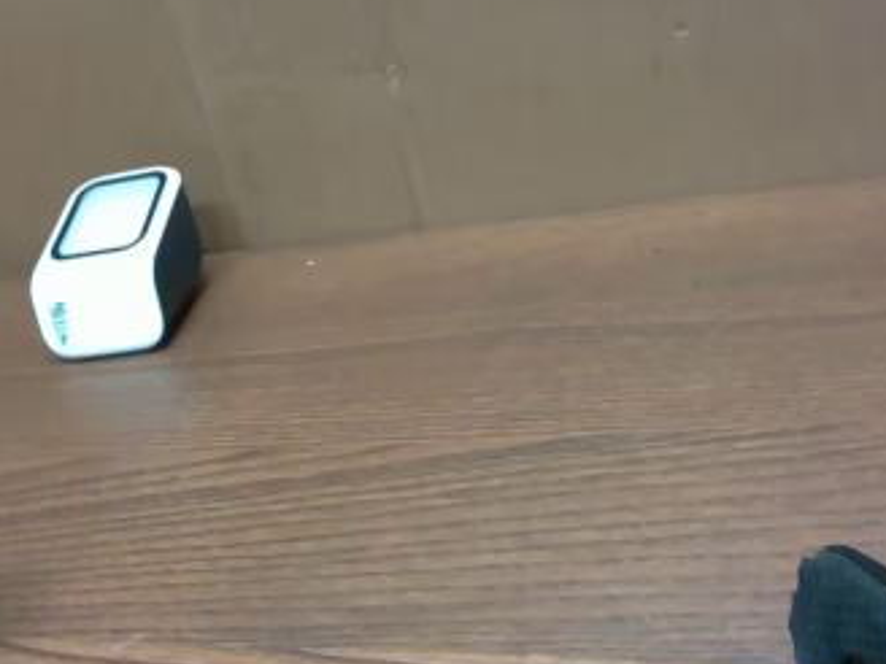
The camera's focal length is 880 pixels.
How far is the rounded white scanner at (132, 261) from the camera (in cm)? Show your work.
Real span ~ 11.8 cm
Opposite edges: (30, 280), (199, 249)
Span in the image = sqrt((199 - 30)**2 + (280 - 249)**2) = 172 px
Depth = focal length * real span / span in the image = 880 * 11.8 / 172 = 60.4 cm
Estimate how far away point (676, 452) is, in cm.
37.8
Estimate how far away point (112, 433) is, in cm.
49.9
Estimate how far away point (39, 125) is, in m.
0.710
